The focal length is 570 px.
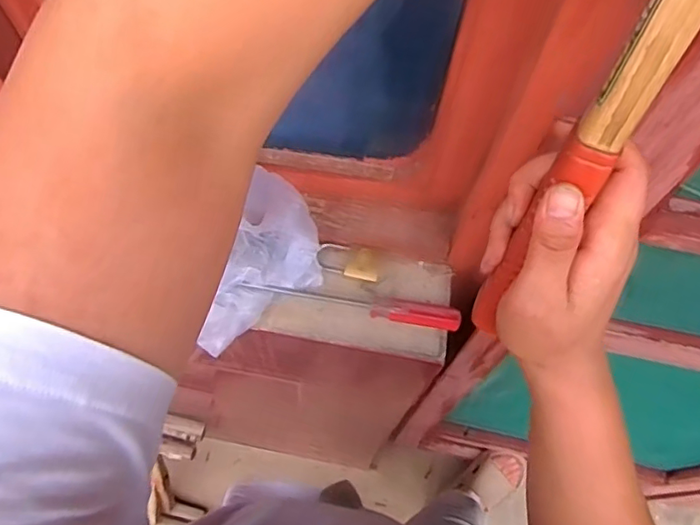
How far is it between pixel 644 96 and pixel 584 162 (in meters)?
0.034

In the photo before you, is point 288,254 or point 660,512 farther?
point 660,512

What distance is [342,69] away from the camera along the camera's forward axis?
1.960 ft

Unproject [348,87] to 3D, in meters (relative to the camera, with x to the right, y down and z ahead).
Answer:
(-0.001, -0.186, 0.607)

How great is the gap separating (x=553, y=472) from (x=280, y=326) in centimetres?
30.4

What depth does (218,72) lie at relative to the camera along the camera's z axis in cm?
17.0

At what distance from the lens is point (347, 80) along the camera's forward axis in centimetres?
60.4

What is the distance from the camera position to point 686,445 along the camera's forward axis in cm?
107.6

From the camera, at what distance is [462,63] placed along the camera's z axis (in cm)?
39.6

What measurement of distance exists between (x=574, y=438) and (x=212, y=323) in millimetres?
336

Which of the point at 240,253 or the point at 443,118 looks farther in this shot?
the point at 240,253

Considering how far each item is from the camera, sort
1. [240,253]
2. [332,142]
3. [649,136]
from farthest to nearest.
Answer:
[332,142]
[240,253]
[649,136]

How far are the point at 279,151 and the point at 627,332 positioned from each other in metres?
0.403

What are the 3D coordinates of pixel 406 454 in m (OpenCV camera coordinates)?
(0.148, 0.506, 1.502)

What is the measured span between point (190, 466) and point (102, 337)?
1.471 meters

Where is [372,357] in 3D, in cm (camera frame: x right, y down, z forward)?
(6.0, 24.9, 148.8)

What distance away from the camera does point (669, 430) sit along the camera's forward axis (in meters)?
1.101

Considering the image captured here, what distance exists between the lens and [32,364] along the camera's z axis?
162 mm

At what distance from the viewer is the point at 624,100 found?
217 millimetres

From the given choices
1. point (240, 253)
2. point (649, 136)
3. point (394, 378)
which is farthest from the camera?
point (394, 378)

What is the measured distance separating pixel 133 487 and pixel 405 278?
15.96 inches

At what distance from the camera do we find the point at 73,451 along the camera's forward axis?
171 millimetres

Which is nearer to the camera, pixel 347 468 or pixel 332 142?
pixel 332 142
